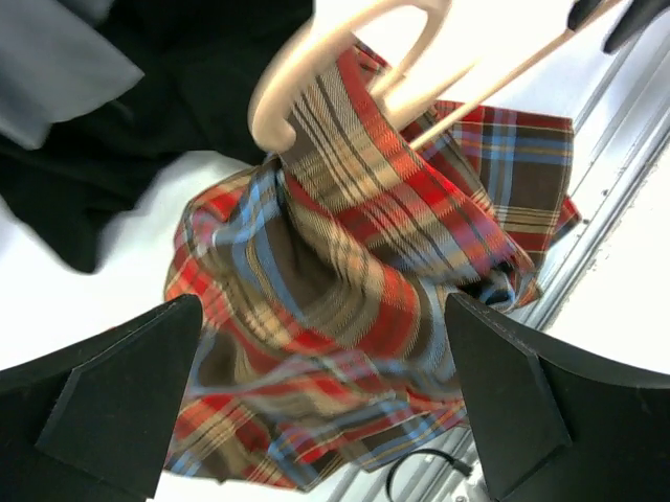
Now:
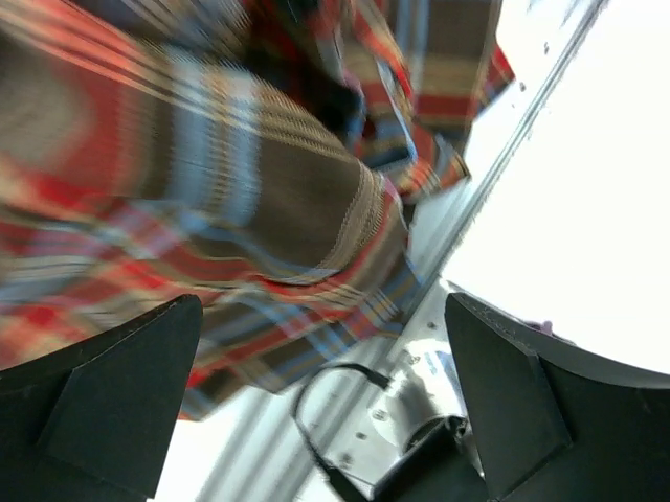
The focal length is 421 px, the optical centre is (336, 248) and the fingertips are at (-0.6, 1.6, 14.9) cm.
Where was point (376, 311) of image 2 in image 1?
[460, 404]
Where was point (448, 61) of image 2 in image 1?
[527, 212]
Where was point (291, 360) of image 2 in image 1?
[386, 443]
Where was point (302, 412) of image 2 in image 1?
[391, 492]
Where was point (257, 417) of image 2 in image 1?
[347, 490]
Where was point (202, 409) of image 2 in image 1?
[310, 481]
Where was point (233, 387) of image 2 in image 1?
[337, 463]
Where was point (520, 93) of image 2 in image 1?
[584, 226]
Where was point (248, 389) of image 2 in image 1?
[347, 466]
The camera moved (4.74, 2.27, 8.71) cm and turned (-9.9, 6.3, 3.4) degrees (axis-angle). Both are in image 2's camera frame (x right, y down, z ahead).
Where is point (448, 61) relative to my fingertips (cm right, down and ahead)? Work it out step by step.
Same point in image 1: (527, 212)
Lens distortion: small
With the camera's turn undone = (527, 212) rotated by (9.9, -6.3, -3.4) degrees = (474, 130)
Shift in y = 130 - 61 = 69 px
Pixels from centre = 130 - 248 = -118 px
Depth = (focal length * move down - pixels from centre * move ahead) / shift = (421 * 2.27 - (-118) * 8.71) / 69 = (955.67 - (-1027.78)) / 69 = 1983.45 / 69 = 28.7 cm
Right of the camera = (x - centre x) * depth / focal length = (448 - 336) * 28.7 / 421 = 7.6 cm
Down from the camera = (y - centre y) * depth / focal length = (61 - 248) * 28.7 / 421 = -12.7 cm
Offset = (right, down, depth) - fingertips = (7.6, -12.7, 28.7) - (-0.6, 1.6, 14.9) = (8.2, -14.3, 13.8) cm
Is that point where the fingertips would close? no
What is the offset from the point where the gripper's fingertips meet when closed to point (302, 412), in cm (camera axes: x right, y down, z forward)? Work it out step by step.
Same point in image 1: (391, 492)
Lens distortion: small
With the camera's turn undone = (391, 492) rotated by (9.9, -6.3, -3.4) degrees = (353, 399)
Shift in x = 353 - 302 = 51 px
Pixels from centre = 353 - 336 = 17 px
Depth = (focal length * move right - pixels from centre * move ahead) / shift = (421 * 4.74 - 17 * 8.71) / 51 = (1995.54 - 148.07) / 51 = 1847.47 / 51 = 36.2 cm
Right of the camera ~ -3.0 cm
Down from the camera ~ 14.4 cm
Offset = (right, down, depth) - fingertips = (-3.0, 14.4, 36.2) - (-0.6, 1.6, 14.9) = (-2.4, 12.8, 21.3) cm
Is that point where the fingertips would close? no
